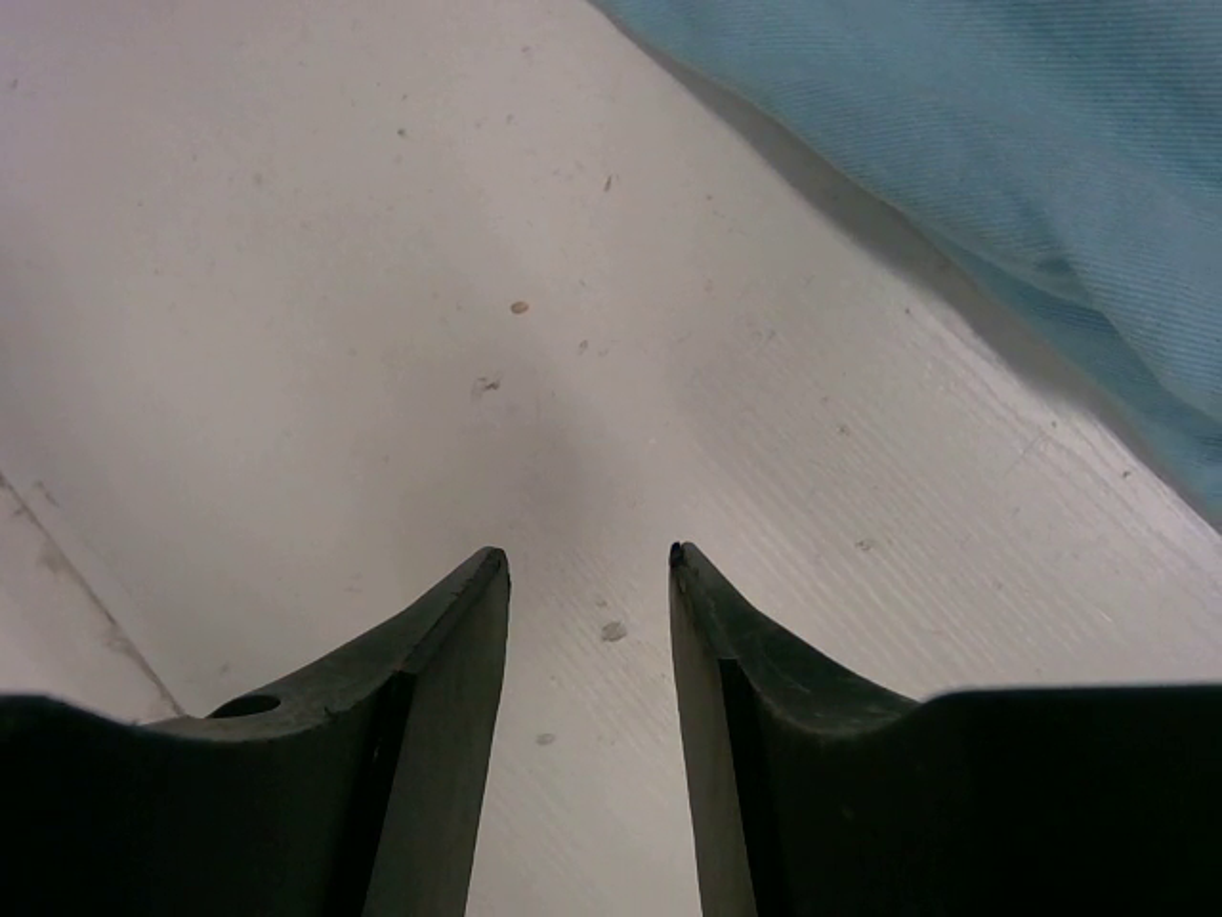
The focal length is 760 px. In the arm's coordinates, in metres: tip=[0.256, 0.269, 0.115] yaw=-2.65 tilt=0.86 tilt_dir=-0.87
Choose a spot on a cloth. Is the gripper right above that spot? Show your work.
Cloth: at (1041, 132)
Going straight down, the gripper lands at: (666, 514)
Error right in the image ≈ 0.101 m
Error up in the image ≈ 0.100 m
Image right, in the arm's axes = (cos(yaw), sin(yaw)) = (cos(-2.65), sin(-2.65)) = (-0.882, -0.472)
Image up, in the arm's axes = (-sin(yaw), cos(yaw)) = (0.472, -0.882)
Move = error right × image right + error up × image up = 0.101 × (-0.882, -0.472) + 0.100 × (0.472, -0.882) = (-0.042, -0.136) m
Goal = tip + move = (0.256, 0.269) + (-0.042, -0.136) = (0.214, 0.133) m
Distance to move = √((-0.042)² + (-0.136)²) = 0.142 m
Lined up (within 0.02 m)? 0.142 ≥ 0.02, so no
